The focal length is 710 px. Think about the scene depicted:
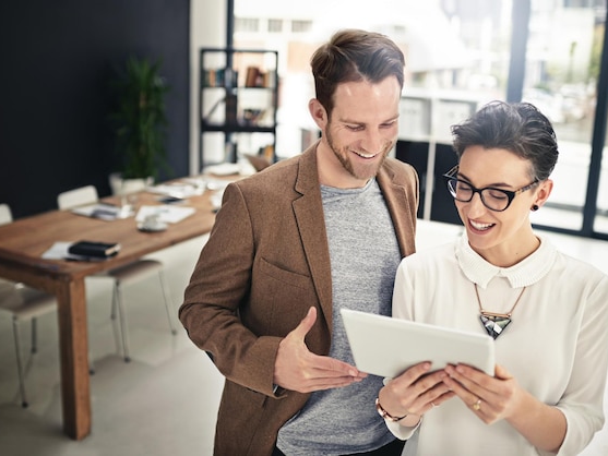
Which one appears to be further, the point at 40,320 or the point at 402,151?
the point at 402,151

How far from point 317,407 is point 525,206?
0.71 meters

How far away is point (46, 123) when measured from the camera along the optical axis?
252 inches

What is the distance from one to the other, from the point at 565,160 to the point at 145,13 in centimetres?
478

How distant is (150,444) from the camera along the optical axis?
11.7 feet

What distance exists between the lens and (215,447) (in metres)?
1.94

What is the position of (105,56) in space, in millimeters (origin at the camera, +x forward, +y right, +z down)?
(6988, -1964, -1700)

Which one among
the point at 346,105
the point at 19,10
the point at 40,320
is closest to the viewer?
the point at 346,105

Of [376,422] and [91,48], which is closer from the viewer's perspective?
[376,422]

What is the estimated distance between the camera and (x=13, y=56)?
599cm

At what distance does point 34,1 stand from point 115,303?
9.39ft

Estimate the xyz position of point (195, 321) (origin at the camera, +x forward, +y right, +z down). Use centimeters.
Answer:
(168, -26, 22)

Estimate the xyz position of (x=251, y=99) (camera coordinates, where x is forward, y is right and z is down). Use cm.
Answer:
(818, -61, -148)

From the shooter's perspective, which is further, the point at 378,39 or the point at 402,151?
the point at 402,151

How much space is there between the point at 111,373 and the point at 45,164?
286 cm

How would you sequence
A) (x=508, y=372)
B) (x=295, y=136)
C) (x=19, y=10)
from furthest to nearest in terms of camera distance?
(x=295, y=136) > (x=19, y=10) > (x=508, y=372)

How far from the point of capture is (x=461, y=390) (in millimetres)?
1321

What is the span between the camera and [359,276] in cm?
172

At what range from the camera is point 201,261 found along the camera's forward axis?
1.71 metres

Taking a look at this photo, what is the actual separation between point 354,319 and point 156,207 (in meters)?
3.64

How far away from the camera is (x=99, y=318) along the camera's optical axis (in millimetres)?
5095

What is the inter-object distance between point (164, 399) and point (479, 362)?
10.1ft

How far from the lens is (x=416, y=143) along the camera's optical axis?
724cm
